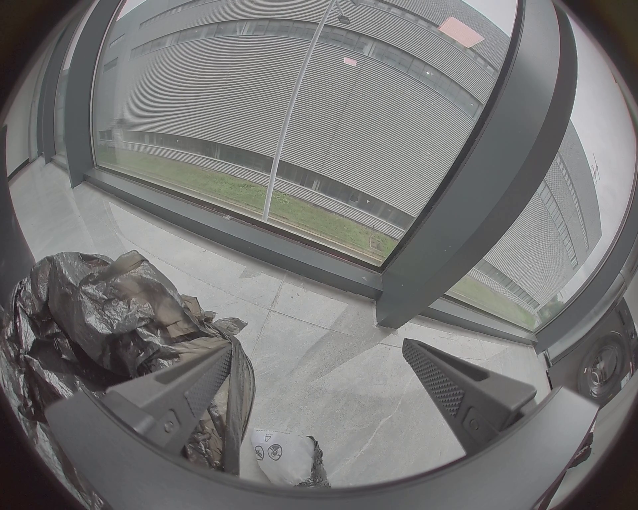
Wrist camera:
Give the depth of pixel (438,247) relative to the camera. (Unit: cm) Just the number.
Answer: 28.3
what is distance of pixel (237,150) to the camera
(Unit: cm) Just the number.
Answer: 35.8
Between pixel (175,204) and pixel (226,305), what's closest to the camera?
Answer: pixel (226,305)
distance from camera to pixel (236,154) (cm)? Just the number.
Answer: 36.4
Need depth of pixel (203,256) from the camera. (Unit: cm) Just the number.
Answer: 37.8
How far off is pixel (294,174) from whoever took this picture (cm)? Just the number.
Answer: 37.9
